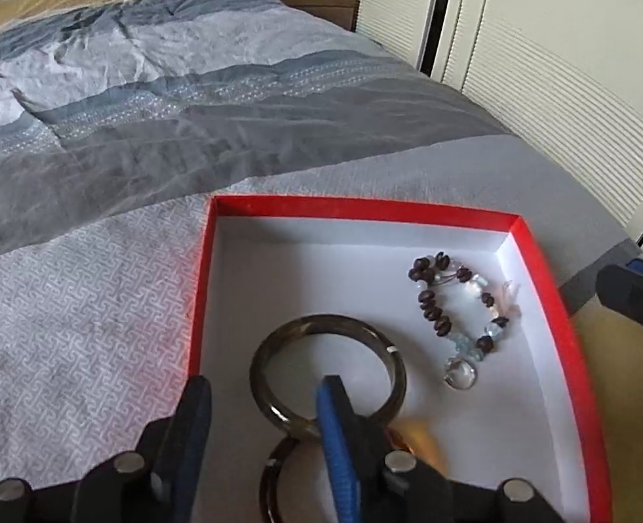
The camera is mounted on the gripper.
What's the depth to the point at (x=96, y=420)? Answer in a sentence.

The camera sees the point at (x=96, y=420) at a depth of 6.4 in.

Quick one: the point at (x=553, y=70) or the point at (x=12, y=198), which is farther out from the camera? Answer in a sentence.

In this photo, of the point at (x=12, y=198) and the point at (x=553, y=70), the more distant one is the point at (x=553, y=70).

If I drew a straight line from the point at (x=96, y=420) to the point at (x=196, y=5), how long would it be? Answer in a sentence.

The estimated distance from the point at (x=196, y=5) to the point at (x=96, y=420) is 35.9 in.

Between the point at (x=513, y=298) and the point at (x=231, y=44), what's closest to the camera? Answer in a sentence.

Depth-wise, of the point at (x=513, y=298) and the point at (x=231, y=44), the nearer is the point at (x=513, y=298).

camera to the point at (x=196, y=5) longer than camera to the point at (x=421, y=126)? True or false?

true

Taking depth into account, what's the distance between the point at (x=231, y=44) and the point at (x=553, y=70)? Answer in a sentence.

distance from the point at (x=231, y=44) to the point at (x=553, y=70) is roughly 34.5 in

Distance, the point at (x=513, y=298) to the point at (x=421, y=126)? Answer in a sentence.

Measured in 3D, the distance from the point at (x=513, y=298) to the point at (x=421, y=126) is 8.9 in.

